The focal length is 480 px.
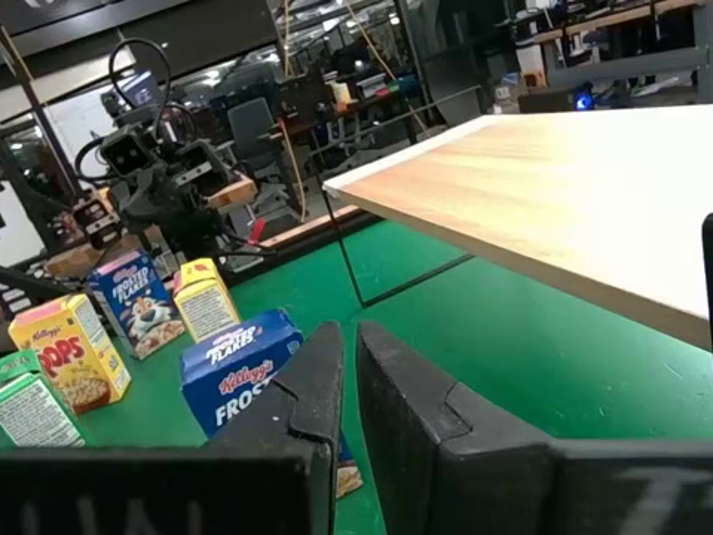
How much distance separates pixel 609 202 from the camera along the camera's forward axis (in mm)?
228

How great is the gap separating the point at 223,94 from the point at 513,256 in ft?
12.883

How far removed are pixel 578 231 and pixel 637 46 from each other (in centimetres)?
328.0

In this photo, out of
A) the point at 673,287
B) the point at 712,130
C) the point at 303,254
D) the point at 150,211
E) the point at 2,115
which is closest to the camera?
the point at 673,287

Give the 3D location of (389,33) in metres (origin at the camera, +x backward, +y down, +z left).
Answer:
(-4.124, -1.972, -0.274)

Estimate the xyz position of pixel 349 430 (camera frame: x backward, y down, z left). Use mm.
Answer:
(-359, 120, 6)

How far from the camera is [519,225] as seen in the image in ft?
0.780

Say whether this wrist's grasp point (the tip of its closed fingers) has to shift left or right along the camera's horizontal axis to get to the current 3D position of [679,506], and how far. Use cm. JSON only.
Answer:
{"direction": "right", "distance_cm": 2.4}

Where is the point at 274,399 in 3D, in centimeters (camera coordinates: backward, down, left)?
(-6.9, 1.9, 1.2)

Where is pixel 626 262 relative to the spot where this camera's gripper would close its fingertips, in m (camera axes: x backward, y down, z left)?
(-0.067, -0.020, -0.093)

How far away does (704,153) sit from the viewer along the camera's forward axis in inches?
9.73

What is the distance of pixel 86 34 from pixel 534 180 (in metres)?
4.766

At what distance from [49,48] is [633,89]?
442.1 cm

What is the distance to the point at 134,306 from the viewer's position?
58.7 centimetres

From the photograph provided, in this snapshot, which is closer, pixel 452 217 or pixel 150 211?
pixel 452 217

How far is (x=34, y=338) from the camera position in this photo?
1.593 ft

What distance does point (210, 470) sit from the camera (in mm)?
34

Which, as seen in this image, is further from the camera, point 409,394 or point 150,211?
point 150,211

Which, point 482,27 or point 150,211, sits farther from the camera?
point 482,27

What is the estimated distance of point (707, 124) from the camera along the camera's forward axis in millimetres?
285

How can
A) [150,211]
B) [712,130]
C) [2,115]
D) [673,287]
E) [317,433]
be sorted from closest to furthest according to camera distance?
[317,433] < [673,287] < [712,130] < [150,211] < [2,115]

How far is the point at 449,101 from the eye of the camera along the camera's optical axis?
4.282 m

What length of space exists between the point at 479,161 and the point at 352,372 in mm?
204

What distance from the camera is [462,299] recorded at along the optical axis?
1.608ft

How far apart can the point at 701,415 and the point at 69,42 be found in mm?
4928

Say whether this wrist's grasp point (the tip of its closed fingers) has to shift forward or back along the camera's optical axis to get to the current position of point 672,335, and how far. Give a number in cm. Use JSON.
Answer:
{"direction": "forward", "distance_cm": 4.5}

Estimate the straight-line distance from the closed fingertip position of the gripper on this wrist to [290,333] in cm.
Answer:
16.0
